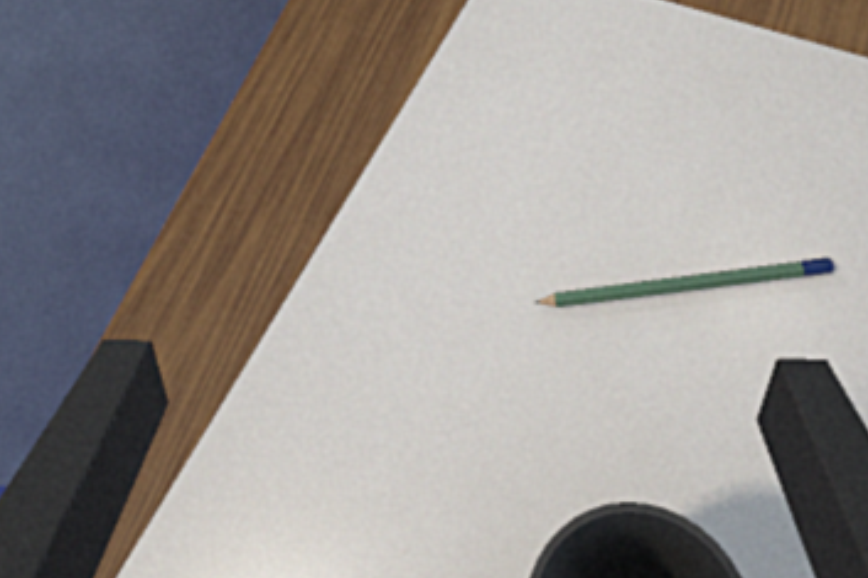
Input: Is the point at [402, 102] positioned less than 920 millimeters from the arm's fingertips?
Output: yep
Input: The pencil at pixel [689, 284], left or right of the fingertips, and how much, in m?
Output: 0.107 meters right
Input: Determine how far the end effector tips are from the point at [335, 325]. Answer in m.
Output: 0.324 meters
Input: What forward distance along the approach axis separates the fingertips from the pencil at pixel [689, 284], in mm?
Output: 228 millimeters
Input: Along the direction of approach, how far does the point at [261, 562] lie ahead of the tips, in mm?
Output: 142 millimeters
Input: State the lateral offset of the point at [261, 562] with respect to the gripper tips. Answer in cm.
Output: 9.5 centimeters left
